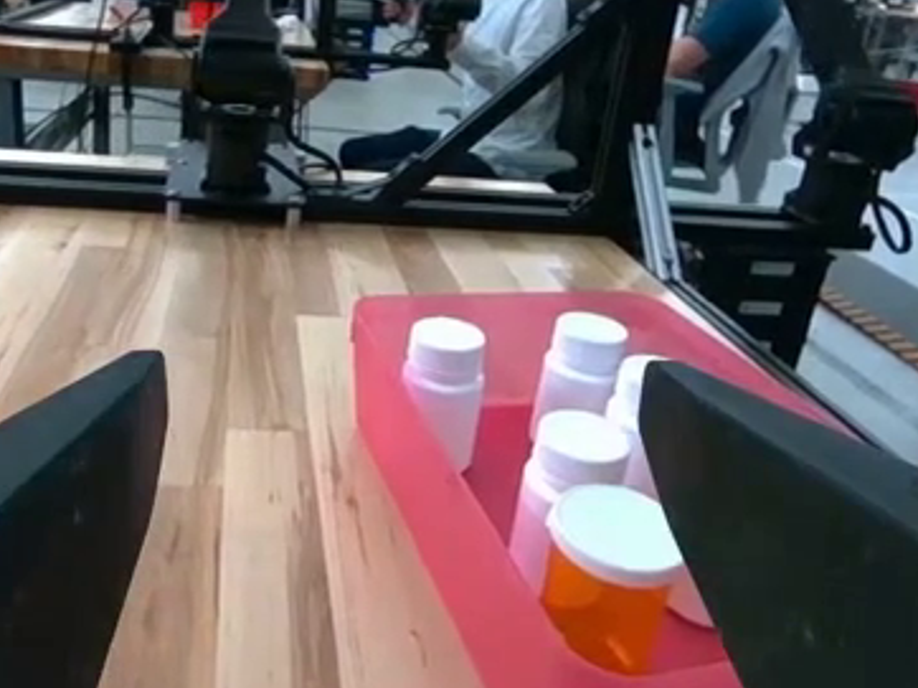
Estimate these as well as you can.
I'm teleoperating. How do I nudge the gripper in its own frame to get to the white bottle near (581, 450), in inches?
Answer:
right by 3.2 in, down by 4.8 in, forward by 7.0 in
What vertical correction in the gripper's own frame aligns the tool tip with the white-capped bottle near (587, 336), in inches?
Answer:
down by 4.5 in
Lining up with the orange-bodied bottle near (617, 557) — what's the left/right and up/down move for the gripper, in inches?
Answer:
right by 3.1 in, down by 5.1 in
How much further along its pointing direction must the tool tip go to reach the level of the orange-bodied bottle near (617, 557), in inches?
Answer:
4.9 in
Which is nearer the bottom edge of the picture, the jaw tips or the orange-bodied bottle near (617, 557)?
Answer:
the orange-bodied bottle near (617, 557)
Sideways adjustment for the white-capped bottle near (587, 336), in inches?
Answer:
right by 4.2 in
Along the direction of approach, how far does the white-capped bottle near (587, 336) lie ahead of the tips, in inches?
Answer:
10.4 in
